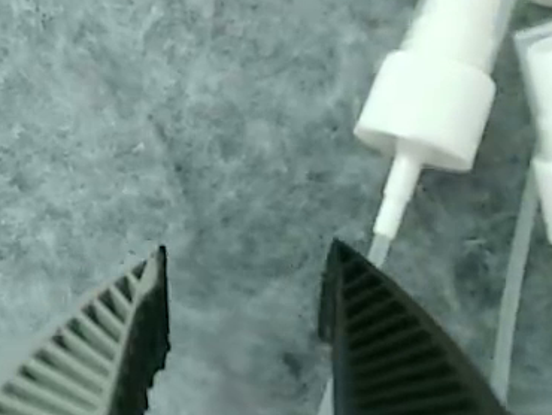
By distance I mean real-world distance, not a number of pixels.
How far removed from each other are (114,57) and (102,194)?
0.027 meters

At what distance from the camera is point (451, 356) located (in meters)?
0.105

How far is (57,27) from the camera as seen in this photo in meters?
0.131

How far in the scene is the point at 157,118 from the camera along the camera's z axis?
132 mm

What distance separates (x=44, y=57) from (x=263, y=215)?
5.4cm

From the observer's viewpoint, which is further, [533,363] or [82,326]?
[533,363]

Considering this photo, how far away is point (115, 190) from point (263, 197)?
0.029m

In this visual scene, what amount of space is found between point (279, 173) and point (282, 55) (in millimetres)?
23

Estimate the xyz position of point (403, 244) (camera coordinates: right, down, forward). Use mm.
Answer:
(25, 7, 135)

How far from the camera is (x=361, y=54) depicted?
0.133m

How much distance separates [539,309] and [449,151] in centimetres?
4.3

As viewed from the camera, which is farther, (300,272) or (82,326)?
(300,272)

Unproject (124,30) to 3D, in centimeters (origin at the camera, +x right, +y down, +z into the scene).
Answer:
(-3.0, -3.5, 13.1)

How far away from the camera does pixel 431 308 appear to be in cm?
13.5

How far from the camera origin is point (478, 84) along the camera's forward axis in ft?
0.381

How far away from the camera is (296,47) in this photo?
0.435 feet

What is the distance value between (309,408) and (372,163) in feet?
0.165

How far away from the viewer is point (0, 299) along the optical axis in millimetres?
132

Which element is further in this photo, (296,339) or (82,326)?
(296,339)

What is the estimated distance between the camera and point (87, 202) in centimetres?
13.2

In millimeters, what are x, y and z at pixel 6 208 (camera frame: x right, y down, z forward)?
(-54, 0, 132)
